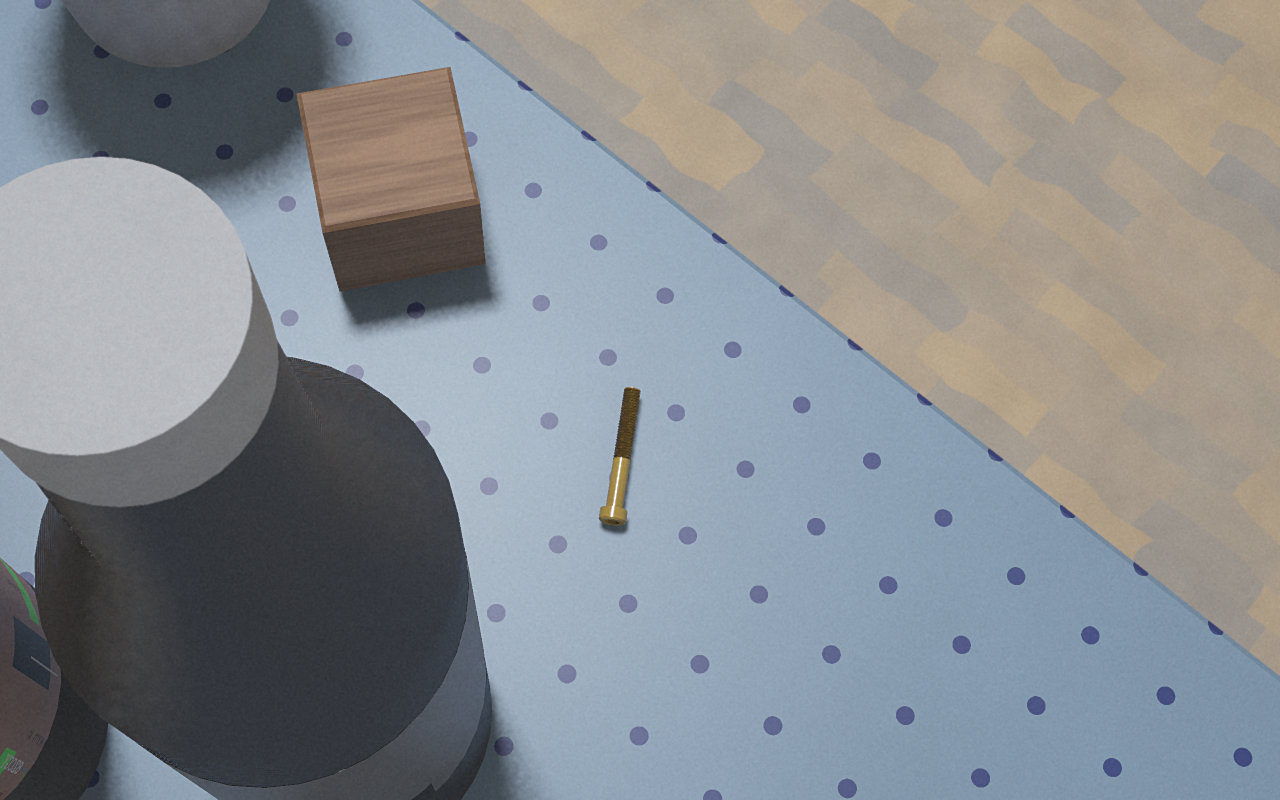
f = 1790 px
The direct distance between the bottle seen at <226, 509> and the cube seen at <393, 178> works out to 0.208 m.
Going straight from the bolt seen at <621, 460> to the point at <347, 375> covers 0.146 m.
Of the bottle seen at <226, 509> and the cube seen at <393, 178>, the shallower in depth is the bottle.
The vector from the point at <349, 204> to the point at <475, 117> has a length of 0.058 m.
